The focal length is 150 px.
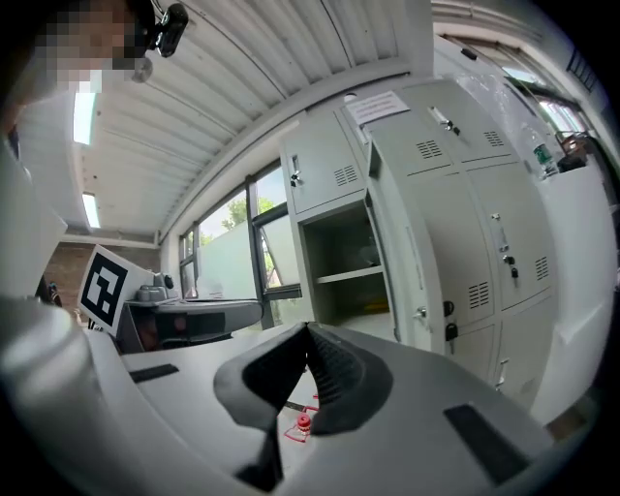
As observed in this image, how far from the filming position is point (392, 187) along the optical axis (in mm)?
201

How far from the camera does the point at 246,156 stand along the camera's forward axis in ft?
4.61

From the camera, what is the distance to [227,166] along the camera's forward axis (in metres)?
1.53

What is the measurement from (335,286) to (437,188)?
65.1 centimetres

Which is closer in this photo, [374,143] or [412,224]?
[412,224]

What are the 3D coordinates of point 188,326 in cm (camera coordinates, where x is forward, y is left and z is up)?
(9.7, 10.6, -6.7)

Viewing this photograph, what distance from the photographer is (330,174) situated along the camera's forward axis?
46.9 centimetres

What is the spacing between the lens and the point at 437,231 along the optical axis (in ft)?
1.03

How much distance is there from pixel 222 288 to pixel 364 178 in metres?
1.44

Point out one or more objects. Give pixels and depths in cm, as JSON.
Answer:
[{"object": "open door", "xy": [396, 262], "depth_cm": 25.2}]

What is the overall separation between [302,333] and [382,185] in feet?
0.93

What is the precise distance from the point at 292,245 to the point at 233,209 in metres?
1.10

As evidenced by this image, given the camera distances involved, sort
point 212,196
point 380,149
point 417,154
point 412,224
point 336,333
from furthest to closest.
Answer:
point 212,196
point 417,154
point 380,149
point 412,224
point 336,333

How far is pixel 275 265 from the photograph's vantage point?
155.6 centimetres

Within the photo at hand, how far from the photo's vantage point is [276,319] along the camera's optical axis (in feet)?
4.89

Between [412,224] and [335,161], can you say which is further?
[335,161]

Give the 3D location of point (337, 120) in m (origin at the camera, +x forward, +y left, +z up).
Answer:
(0.471, -0.112, 0.526)

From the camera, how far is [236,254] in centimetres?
172.3
